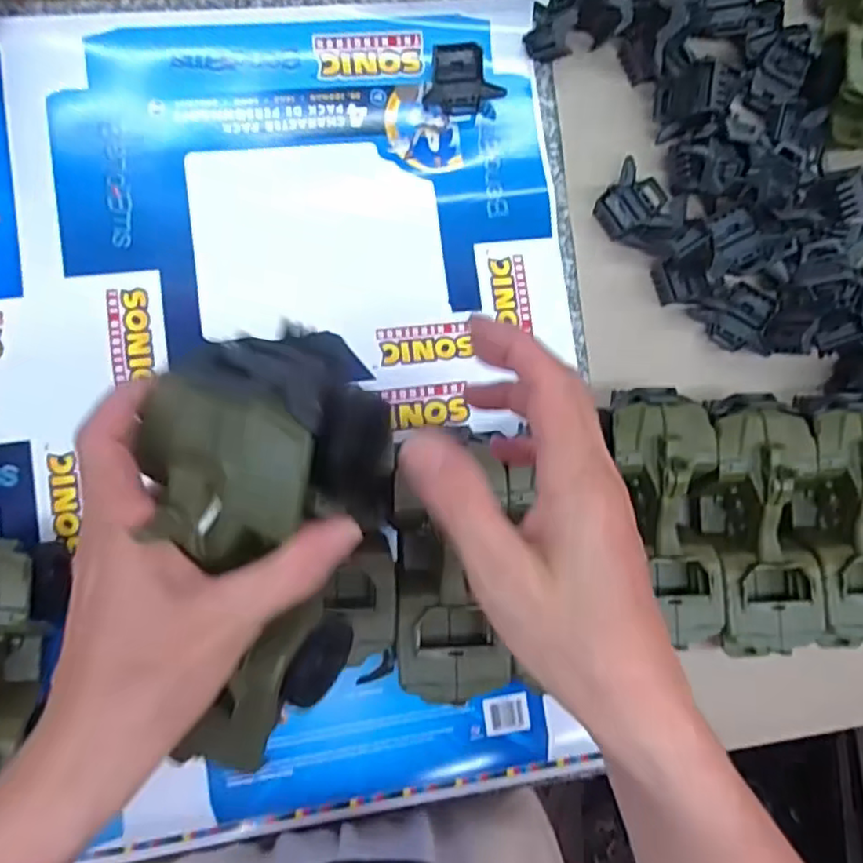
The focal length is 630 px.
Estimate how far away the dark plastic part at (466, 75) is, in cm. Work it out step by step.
Opposite edges: (423, 93), (506, 92)
Real size ≈ 6.9 cm
Size in pixels = sqrt((506 - 423)^2 + (93 - 92)^2) = 83 px
Depth = focal length * real size / size in pixels = 630 * 6.9 / 83 = 52.4 cm
